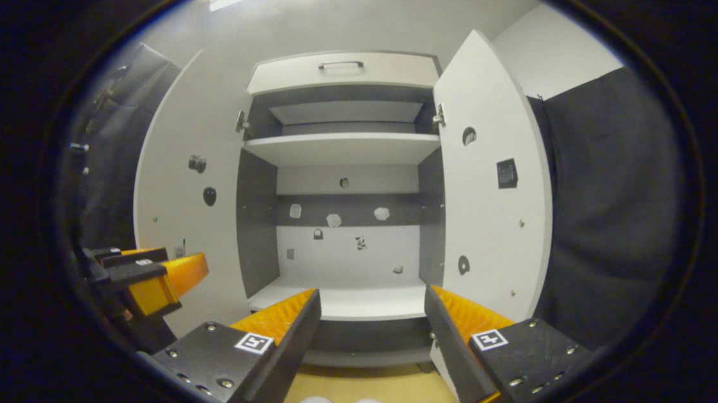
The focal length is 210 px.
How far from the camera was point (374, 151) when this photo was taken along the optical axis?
56.8 cm

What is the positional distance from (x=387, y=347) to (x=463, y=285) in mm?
390

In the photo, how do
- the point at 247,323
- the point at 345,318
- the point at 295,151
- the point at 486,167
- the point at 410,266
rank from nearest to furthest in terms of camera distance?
the point at 247,323, the point at 486,167, the point at 345,318, the point at 295,151, the point at 410,266

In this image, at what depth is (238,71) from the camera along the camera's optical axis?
0.341m

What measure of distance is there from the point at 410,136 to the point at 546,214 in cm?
36.9

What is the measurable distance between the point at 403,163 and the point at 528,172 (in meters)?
0.537

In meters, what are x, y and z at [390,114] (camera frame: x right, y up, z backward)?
(0.105, 0.343, -0.656)

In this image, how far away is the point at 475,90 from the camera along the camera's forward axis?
257 mm

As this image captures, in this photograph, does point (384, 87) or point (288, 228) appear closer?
point (384, 87)

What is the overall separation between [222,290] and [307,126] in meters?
0.678

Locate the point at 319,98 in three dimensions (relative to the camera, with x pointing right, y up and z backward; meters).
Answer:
(-0.113, 0.328, -0.511)

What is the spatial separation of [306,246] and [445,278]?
472mm

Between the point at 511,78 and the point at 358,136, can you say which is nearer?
the point at 511,78

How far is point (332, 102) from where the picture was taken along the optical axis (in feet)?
1.847

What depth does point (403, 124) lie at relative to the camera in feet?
2.405

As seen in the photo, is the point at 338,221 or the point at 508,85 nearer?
the point at 508,85

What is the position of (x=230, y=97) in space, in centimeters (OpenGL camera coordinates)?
(-29.4, 26.7, -34.8)

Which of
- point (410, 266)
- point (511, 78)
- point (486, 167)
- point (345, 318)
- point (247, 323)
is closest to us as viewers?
point (247, 323)

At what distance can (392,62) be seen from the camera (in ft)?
1.433

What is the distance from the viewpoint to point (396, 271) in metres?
0.679

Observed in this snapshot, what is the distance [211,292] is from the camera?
0.284m

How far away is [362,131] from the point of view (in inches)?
28.79

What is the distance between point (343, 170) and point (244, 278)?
1.662ft
